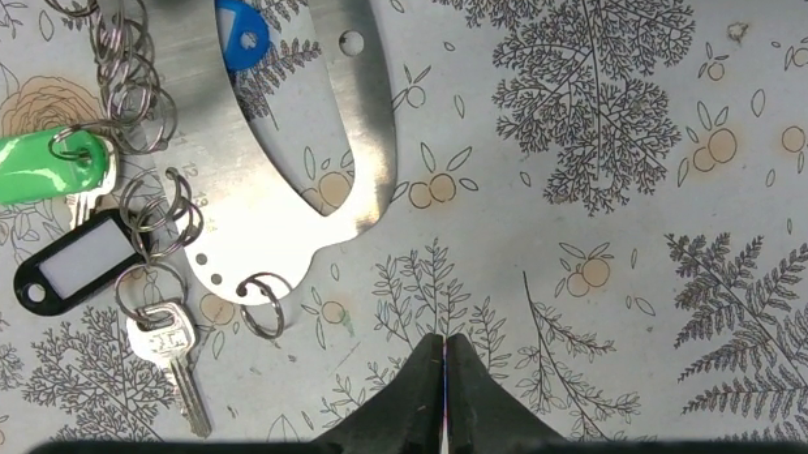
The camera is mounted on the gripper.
Gust hitting the bare key seen at <163, 342> on its outward-facing side: would it move right or left in the photo?
A. right
B. left
Answer:
A.
If this camera image were flipped horizontally once, which side of the green-tagged key seen at <17, 172> would the bare key seen at <163, 342> be on: right or left?
A. right
B. left
Answer:
B.
After the wrist spins the camera 360 degrees about its viewing axis, where does the green-tagged key seen at <17, 172> appear, right or left?
A. right
B. left
Answer:
B.
For someone behind the camera facing the same way, is the blue tag seen at <244, 31> on their right-hand side?
A. no
B. yes
Answer:
A.
If each object's y is its pixel distance from the top edge of the image, which is farther from zero, the green-tagged key seen at <17, 172> or the blue tag seen at <244, 31>?
A. the blue tag
B. the green-tagged key
Answer:
B.
If y coordinates were measured upward from the bottom edge of the photo, which of the green-tagged key seen at <17, 172> or the bare key seen at <163, 342> would have the larger y?
A. the bare key
B. the green-tagged key
Answer:
B.
